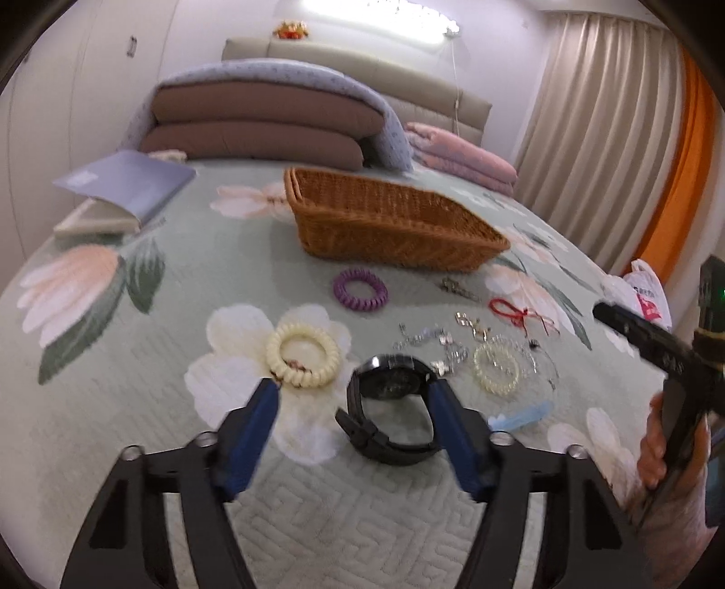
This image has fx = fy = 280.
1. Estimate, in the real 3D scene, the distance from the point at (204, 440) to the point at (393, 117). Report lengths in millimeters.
864 millimeters
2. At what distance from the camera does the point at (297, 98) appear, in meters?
0.549 meters
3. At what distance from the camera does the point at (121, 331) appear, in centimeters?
16.1 centimeters
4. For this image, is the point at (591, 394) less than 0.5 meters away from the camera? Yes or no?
yes
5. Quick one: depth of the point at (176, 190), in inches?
14.5 inches
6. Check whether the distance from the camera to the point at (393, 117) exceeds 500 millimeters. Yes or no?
yes
